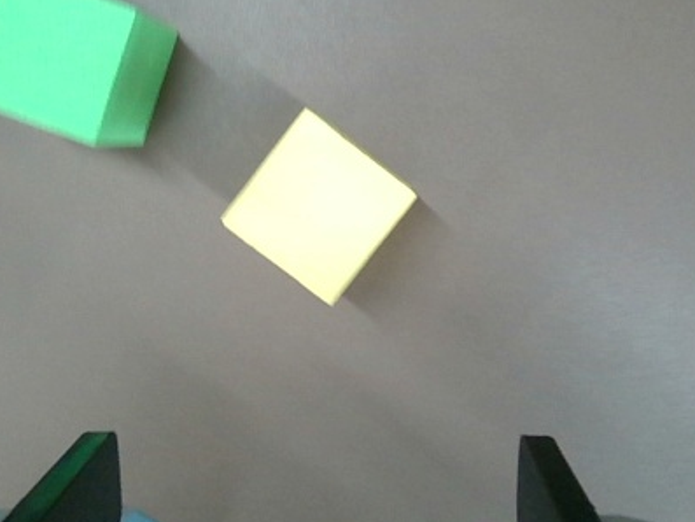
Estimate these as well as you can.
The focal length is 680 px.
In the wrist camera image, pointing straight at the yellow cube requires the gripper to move up.
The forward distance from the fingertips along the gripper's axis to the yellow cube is 13 centimeters.
